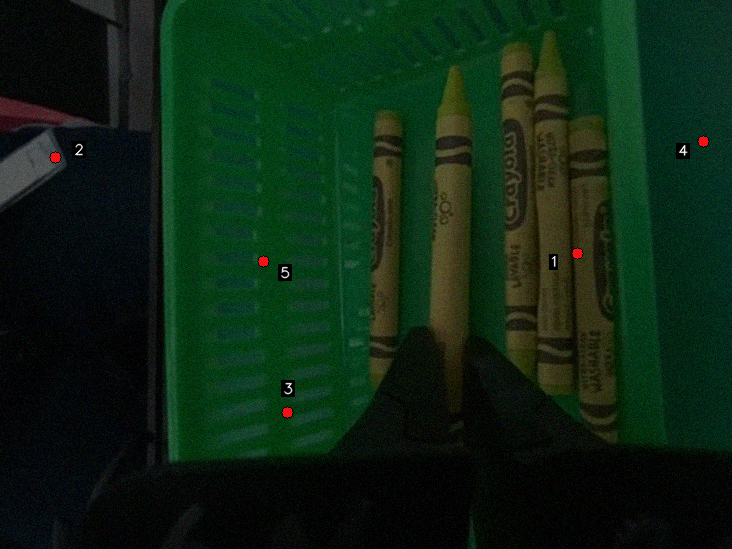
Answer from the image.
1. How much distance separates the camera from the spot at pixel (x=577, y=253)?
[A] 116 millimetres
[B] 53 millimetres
A
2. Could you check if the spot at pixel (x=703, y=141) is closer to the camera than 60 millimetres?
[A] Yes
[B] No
B
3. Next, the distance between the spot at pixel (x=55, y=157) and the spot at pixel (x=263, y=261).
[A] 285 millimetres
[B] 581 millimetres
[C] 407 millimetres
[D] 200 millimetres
C
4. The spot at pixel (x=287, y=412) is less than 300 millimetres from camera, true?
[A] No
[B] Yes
B
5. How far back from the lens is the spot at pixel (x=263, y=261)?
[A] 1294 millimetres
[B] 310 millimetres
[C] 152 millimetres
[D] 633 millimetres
C
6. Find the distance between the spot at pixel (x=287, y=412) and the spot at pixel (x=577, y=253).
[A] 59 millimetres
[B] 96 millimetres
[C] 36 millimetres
B
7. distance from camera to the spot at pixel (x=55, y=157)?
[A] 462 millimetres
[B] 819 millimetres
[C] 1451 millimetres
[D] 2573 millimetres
A
